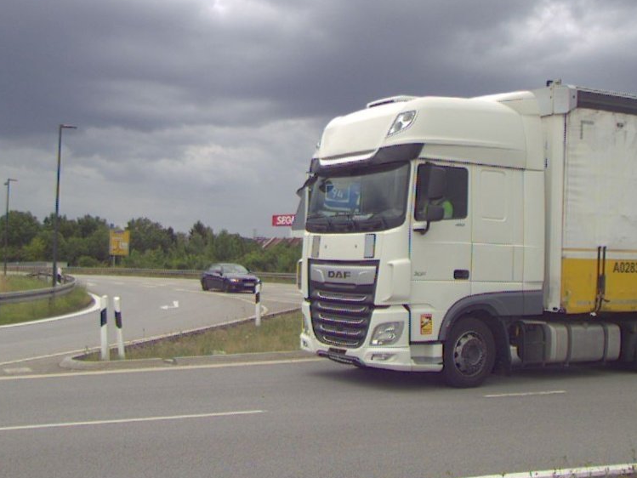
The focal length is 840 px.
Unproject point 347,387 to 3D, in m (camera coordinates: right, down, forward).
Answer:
(0.36, 1.80, 10.55)

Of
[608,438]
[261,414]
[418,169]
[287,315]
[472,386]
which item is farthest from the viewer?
[287,315]

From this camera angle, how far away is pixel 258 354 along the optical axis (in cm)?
1379

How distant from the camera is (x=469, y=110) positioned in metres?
11.6

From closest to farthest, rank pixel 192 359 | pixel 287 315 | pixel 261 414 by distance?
1. pixel 261 414
2. pixel 192 359
3. pixel 287 315

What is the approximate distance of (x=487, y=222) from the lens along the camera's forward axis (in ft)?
38.3

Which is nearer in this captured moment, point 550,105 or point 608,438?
point 608,438

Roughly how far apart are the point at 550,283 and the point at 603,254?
3.55 feet

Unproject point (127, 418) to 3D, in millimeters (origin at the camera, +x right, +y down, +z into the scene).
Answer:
(-1883, 1697, 8083)

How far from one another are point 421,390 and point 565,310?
4.19m

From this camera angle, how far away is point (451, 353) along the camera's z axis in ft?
37.1

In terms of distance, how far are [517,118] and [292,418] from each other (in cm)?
583

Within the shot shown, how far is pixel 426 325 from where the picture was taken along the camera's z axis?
36.6ft

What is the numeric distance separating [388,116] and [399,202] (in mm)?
1938

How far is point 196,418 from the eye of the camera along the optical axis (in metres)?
8.13

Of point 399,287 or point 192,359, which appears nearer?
point 399,287

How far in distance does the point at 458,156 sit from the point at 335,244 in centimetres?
236

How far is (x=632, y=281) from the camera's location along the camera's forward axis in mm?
13216

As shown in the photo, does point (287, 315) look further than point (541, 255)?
Yes

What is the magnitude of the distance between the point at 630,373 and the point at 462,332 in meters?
2.88

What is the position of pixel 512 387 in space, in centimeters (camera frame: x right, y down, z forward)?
(246, 182, 1087)

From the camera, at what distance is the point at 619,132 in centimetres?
1300

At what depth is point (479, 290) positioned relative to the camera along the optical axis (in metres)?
11.6
